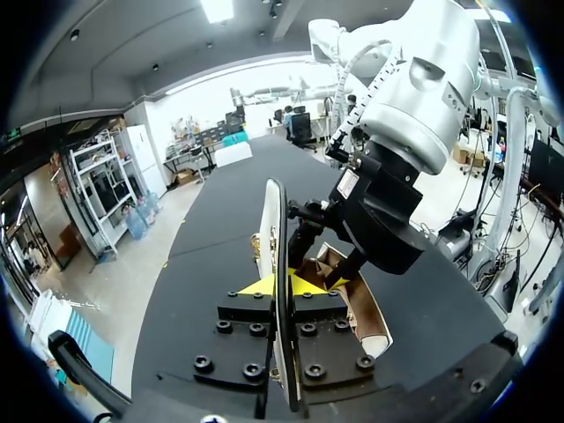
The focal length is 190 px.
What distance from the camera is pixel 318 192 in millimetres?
663

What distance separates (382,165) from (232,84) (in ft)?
18.812

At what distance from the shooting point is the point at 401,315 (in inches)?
8.87

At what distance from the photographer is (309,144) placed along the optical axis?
484.7cm

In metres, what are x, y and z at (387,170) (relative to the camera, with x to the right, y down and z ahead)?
(0.091, -0.034, 0.141)

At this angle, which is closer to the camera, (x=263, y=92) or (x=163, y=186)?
(x=263, y=92)

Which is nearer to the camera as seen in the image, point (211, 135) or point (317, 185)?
point (317, 185)

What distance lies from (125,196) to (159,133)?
8.238ft

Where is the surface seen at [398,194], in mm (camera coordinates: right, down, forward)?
(104, -14, 142)

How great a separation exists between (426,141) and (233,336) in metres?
0.182

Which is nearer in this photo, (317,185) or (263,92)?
(317,185)

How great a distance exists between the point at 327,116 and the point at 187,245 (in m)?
5.193

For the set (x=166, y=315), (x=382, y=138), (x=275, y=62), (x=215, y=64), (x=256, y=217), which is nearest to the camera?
(x=382, y=138)

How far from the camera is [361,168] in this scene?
0.158 meters

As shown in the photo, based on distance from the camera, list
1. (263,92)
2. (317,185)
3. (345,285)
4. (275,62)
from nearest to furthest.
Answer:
(345,285)
(317,185)
(263,92)
(275,62)

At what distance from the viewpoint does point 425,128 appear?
4.26 inches

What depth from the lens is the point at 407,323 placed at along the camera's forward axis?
20.7 cm

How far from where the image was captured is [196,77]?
372.7cm

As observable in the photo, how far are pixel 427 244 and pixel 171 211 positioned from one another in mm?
3820

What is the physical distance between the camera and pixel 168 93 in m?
3.952

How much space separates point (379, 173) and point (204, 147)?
5149 mm

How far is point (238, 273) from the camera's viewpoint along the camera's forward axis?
1.327 feet

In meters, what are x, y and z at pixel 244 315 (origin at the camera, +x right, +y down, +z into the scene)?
(-0.017, 0.049, 0.075)
